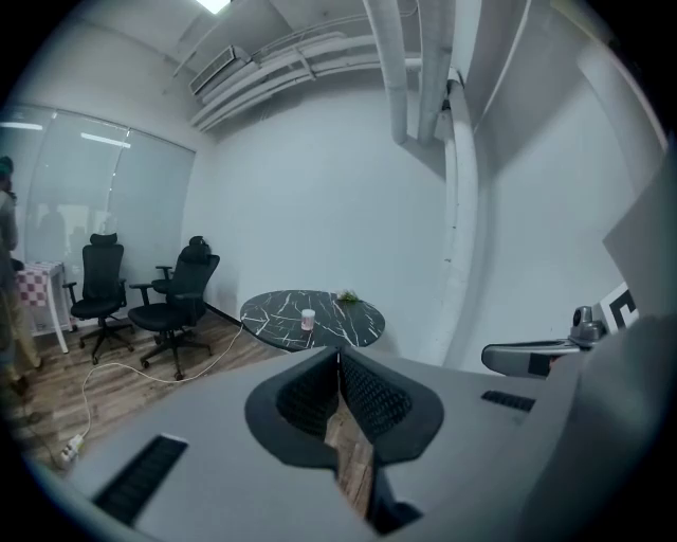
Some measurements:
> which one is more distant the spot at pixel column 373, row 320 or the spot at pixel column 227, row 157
the spot at pixel column 227, row 157
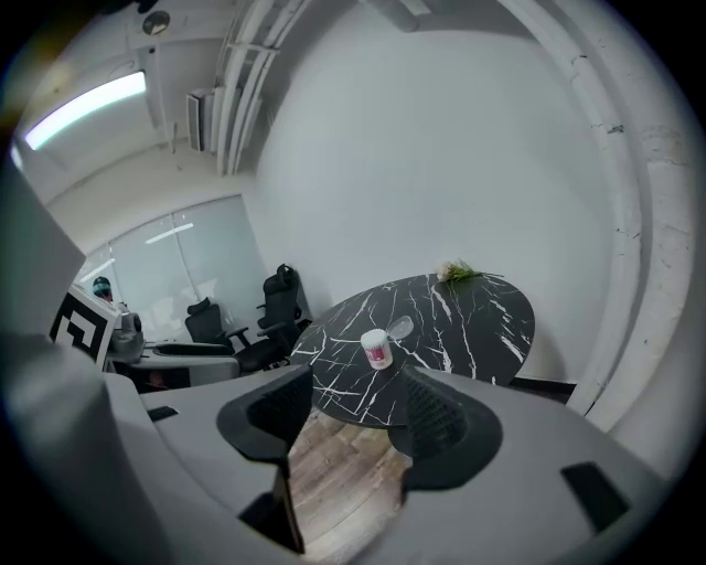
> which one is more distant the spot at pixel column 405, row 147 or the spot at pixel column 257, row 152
the spot at pixel column 257, row 152
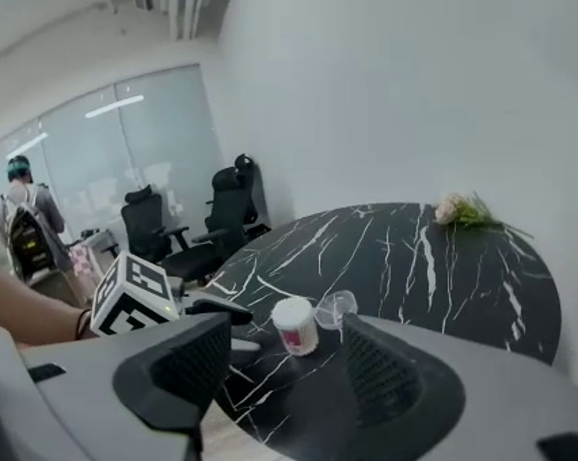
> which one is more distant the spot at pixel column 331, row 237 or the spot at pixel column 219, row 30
the spot at pixel column 219, row 30
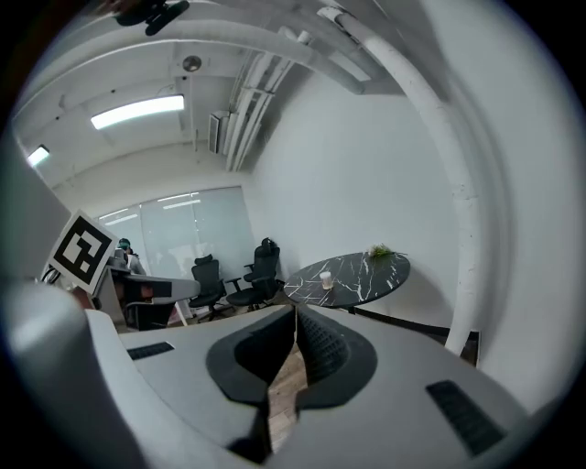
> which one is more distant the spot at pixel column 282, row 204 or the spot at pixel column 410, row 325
the spot at pixel column 282, row 204
